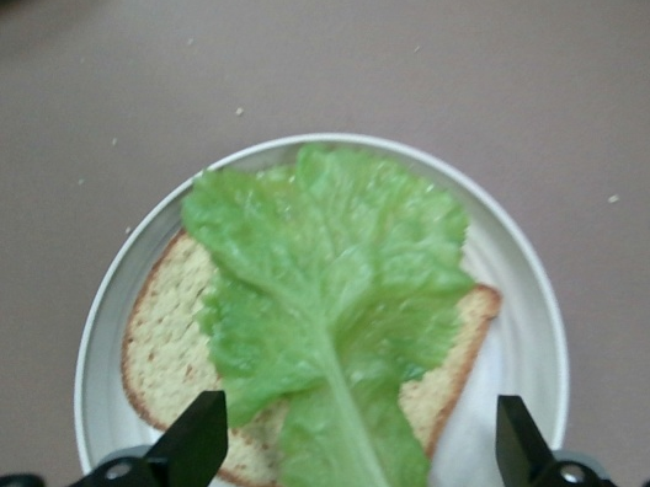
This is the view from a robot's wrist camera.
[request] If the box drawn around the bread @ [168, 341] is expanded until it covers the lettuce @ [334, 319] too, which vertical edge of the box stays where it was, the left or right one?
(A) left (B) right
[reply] (A) left
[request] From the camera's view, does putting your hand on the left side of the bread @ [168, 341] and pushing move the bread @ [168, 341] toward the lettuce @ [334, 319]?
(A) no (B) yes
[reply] (B) yes
